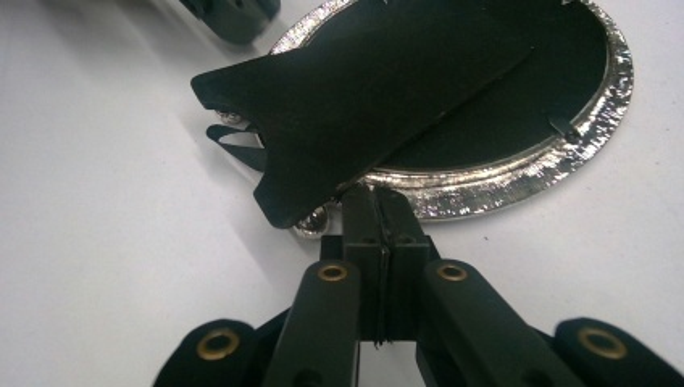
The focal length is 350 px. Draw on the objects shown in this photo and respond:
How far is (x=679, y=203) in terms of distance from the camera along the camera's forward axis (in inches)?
5.02

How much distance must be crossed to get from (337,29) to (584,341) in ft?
0.443

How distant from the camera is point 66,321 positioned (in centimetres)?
10.0

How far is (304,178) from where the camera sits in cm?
9.1

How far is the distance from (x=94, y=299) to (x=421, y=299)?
0.096 metres

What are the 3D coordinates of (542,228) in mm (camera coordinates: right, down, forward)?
(69, 12, 120)

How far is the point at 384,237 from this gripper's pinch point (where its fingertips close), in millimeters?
36

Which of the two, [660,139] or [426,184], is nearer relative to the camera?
[426,184]

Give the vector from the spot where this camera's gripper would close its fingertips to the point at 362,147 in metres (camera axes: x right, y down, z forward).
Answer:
(-0.003, -0.019, -0.015)

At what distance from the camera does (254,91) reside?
4.15 inches

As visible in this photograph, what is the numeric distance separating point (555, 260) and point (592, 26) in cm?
11.5

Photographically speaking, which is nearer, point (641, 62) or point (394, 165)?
point (394, 165)

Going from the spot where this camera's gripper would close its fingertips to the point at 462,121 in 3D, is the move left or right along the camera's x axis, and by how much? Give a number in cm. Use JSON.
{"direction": "right", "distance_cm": 2.9}

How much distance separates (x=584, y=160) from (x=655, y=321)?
0.055 metres

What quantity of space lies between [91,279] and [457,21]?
6.44 inches

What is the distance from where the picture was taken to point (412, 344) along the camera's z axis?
0.097 metres

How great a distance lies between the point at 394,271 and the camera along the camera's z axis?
0.073m

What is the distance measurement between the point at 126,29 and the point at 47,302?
0.399 ft

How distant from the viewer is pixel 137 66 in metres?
0.148

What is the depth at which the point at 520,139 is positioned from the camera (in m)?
0.110

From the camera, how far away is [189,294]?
0.105m

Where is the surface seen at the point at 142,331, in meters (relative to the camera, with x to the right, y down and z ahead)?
(-0.057, 0.039, 0.099)

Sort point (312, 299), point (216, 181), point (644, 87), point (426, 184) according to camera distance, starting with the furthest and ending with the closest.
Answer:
point (644, 87)
point (216, 181)
point (426, 184)
point (312, 299)

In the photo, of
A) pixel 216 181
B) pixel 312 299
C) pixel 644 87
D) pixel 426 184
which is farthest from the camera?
pixel 644 87

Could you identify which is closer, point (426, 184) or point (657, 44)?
point (426, 184)

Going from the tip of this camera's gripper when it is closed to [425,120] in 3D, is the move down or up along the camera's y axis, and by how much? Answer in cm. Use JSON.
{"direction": "up", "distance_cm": 2.8}

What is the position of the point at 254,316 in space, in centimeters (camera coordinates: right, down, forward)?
(-2.6, 3.6, 10.2)
